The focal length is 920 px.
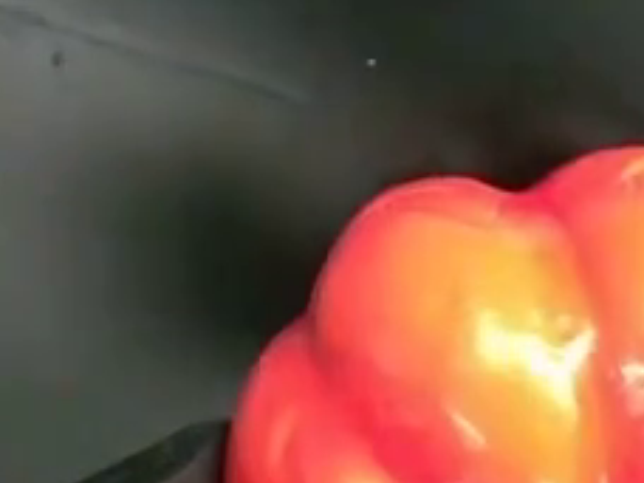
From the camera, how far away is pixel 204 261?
0.129 meters

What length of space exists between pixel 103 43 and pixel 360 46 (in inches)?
1.25

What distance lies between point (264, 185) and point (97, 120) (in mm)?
22

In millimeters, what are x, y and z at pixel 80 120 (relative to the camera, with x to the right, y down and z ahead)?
(-30, -15, 125)

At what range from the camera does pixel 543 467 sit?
7.6 centimetres

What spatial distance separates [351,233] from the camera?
0.087 m

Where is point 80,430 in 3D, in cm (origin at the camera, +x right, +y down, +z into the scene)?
(-3.3, 2.7, 13.6)

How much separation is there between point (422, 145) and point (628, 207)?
4.5 centimetres

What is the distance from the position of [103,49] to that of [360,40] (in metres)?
0.032

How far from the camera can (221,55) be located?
0.122 meters

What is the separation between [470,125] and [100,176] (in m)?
0.049

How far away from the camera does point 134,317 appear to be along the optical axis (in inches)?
5.18

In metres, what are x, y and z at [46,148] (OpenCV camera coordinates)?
(-0.034, -0.012, 0.127)

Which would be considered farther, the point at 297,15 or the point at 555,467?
the point at 297,15

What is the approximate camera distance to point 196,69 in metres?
0.123

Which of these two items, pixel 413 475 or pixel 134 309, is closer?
pixel 413 475

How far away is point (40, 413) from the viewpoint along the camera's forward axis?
5.35 inches

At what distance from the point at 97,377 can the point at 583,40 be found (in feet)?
0.264

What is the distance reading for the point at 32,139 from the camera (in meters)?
0.126

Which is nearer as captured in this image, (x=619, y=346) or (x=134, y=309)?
(x=619, y=346)

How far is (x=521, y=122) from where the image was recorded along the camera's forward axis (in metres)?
0.121
